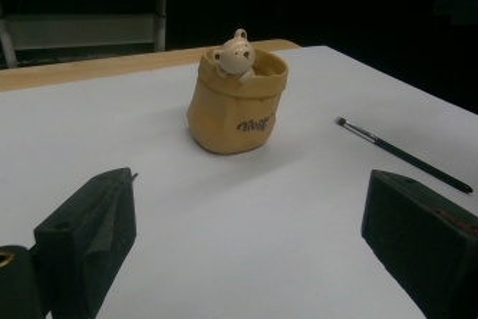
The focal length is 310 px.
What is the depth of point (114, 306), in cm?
17.0
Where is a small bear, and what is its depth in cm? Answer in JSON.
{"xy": [234, 56], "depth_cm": 22.8}
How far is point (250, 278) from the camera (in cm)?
19.8
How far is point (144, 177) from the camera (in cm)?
25.3
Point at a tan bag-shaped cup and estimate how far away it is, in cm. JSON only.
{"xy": [234, 107], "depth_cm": 26.1}
